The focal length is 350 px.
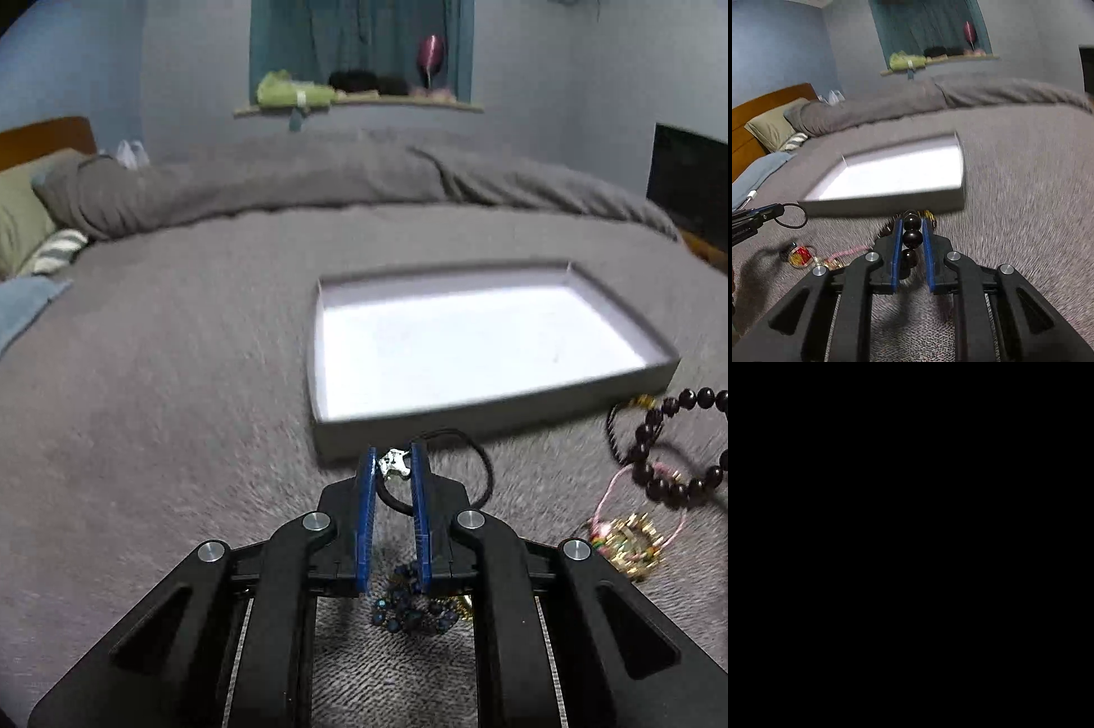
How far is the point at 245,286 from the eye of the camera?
0.395 meters

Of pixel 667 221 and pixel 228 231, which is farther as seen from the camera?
pixel 667 221

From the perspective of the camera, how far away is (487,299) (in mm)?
338

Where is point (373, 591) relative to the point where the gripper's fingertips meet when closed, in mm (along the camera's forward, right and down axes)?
(5, -9, 68)

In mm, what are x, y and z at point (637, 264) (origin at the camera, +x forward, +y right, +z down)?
(435, 461, -175)

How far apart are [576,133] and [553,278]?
7.807 feet

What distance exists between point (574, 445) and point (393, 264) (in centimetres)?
31.0

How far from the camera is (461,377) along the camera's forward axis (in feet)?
0.825

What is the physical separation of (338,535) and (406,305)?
0.938ft

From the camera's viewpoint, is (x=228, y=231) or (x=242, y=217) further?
(x=242, y=217)

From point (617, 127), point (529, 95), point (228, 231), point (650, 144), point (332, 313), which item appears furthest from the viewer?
point (529, 95)

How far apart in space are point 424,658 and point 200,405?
221mm

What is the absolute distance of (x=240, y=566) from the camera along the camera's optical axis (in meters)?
0.065

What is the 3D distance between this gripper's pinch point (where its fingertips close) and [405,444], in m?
0.069

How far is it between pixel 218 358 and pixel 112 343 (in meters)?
0.164

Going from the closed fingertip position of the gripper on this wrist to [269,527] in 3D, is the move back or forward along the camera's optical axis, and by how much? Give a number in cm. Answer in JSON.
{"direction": "forward", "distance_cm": 3.5}

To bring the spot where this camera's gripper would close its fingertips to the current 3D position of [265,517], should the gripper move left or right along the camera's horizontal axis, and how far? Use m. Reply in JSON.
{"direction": "left", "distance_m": 0.066}

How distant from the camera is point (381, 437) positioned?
0.626 ft

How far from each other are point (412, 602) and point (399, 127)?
235.9cm

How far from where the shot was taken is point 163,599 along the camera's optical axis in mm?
47

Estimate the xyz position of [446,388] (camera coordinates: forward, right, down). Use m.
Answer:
(0.244, 0.060, 0.017)

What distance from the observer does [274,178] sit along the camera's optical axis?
65.5cm

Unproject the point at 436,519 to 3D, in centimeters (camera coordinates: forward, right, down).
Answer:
(7.6, 1.7, 3.8)

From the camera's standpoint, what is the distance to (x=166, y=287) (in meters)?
0.414

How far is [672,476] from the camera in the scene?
14.9 cm

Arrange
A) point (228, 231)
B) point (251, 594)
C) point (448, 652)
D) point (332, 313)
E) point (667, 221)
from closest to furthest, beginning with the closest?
point (251, 594) < point (448, 652) < point (332, 313) < point (228, 231) < point (667, 221)

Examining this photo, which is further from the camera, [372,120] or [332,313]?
[372,120]
